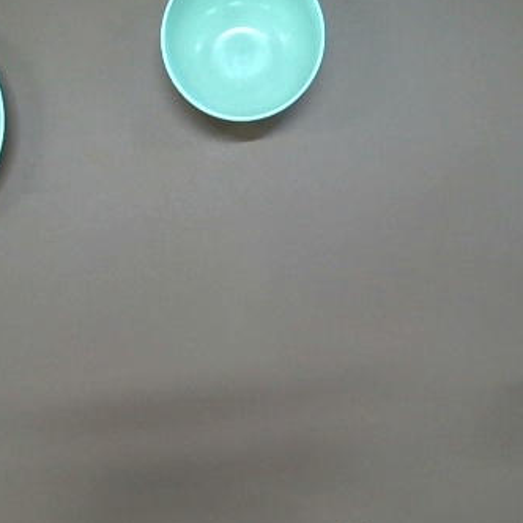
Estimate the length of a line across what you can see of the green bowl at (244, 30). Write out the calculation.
Physical size ≈ 13.6 cm
Edges: (161, 37), (323, 37)
Apparent size = 323 - 161 = 162 px
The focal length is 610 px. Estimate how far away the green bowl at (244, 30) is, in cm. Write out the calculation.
Distance = focal length * physical size / apparent size = 610 * 13.6 / 162 = 51.2 cm
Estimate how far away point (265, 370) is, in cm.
58.1
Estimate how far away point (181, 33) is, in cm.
52.5
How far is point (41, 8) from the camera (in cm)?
54.6
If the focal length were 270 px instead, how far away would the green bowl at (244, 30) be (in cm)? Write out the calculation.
Distance = focal length * physical size / apparent size = 270 * 13.6 / 162 = 22.7 cm
